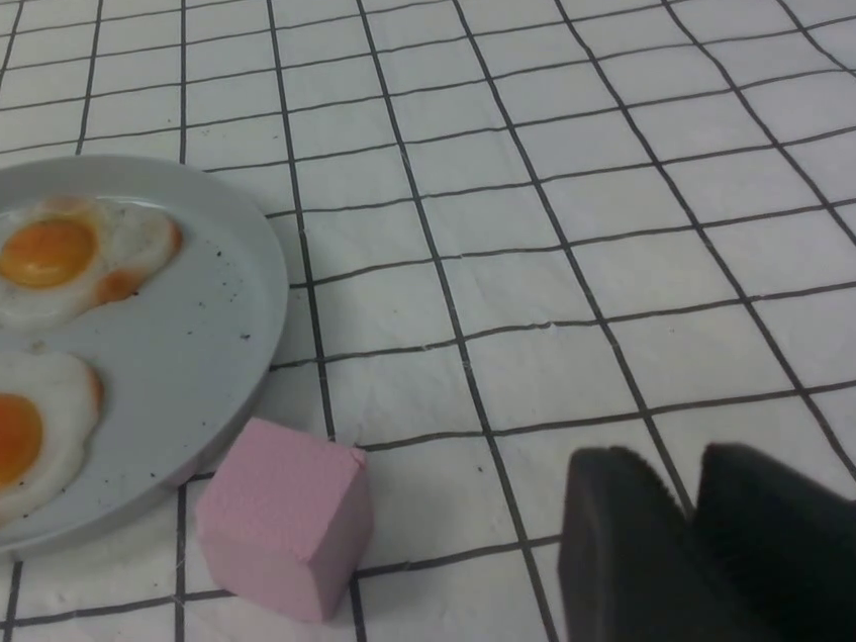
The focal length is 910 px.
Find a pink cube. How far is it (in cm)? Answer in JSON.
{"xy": [284, 517], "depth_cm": 22.8}
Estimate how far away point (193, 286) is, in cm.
34.3
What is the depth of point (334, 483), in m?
0.232
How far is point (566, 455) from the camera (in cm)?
27.1
